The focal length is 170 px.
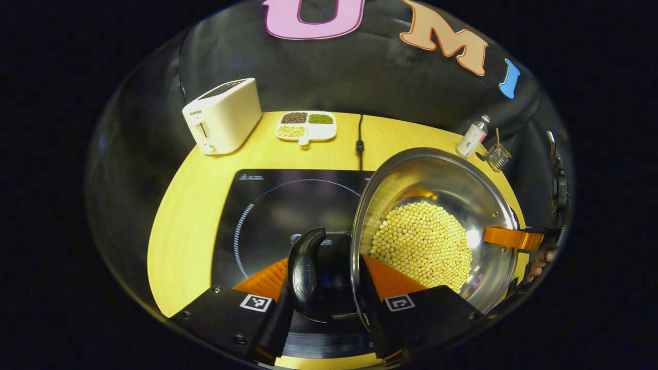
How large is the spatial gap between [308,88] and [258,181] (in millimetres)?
369

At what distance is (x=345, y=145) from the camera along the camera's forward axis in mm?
372

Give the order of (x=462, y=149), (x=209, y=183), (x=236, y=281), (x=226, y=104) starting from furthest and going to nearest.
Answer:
1. (x=462, y=149)
2. (x=209, y=183)
3. (x=226, y=104)
4. (x=236, y=281)

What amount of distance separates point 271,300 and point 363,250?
4.56 inches

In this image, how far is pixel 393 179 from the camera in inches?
6.60

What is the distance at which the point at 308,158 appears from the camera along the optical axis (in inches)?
13.31

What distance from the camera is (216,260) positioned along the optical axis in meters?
0.16

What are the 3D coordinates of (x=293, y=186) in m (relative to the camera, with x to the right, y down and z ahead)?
(-0.051, -0.002, 0.235)

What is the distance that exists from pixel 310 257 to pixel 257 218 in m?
0.13

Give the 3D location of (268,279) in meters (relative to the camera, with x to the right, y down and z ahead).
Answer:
(-0.042, 0.071, 0.091)

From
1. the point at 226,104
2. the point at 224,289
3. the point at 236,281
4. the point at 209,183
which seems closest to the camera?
the point at 224,289

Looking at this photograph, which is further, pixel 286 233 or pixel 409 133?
pixel 409 133

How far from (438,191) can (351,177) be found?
13.7cm

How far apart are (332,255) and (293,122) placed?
381mm

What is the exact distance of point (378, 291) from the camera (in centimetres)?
7.5

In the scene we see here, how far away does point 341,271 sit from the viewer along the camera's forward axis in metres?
0.16

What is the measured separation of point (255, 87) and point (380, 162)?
1.318ft

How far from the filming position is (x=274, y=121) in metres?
0.43

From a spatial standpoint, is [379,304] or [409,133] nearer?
[379,304]

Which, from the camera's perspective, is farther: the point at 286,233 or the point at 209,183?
the point at 209,183

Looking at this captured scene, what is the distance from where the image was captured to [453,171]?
0.18 m

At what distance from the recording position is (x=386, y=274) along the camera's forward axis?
0.10 m

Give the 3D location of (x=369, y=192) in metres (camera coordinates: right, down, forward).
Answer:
(0.033, 0.005, 0.131)
